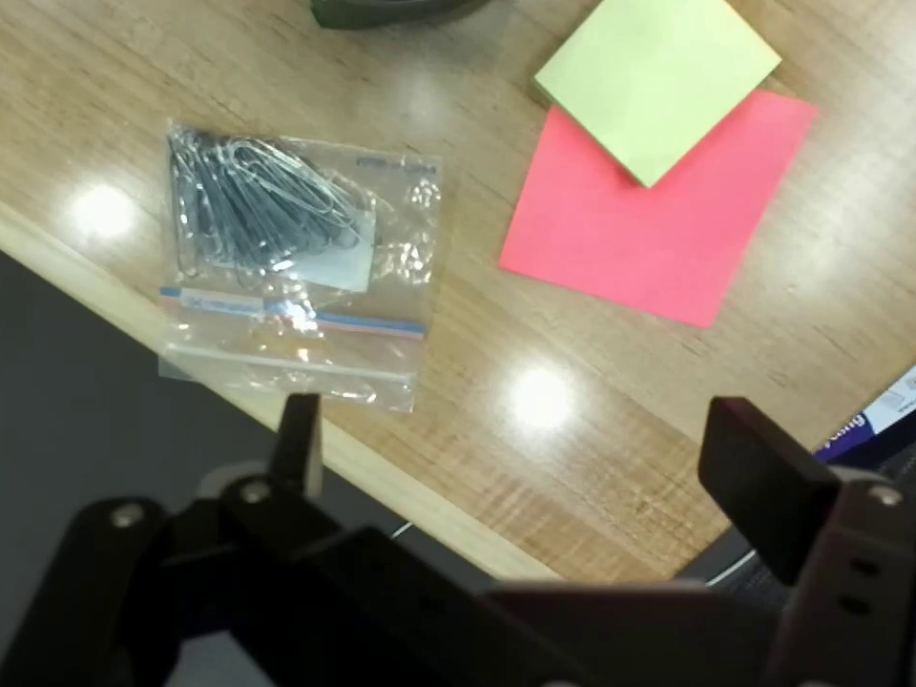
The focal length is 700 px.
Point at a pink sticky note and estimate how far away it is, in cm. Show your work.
Pixel: (633, 244)
Endpoints: (538, 147), (758, 219)
Apparent size = √((758 - 538)² + (219 - 147)²) = 231 px
True size ≈ 7.6 cm
Depth = focal length × true size / apparent size = 700 × 7.6 / 231 = 23.0 cm
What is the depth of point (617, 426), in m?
0.266
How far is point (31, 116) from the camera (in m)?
0.262
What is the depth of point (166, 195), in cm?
26.3
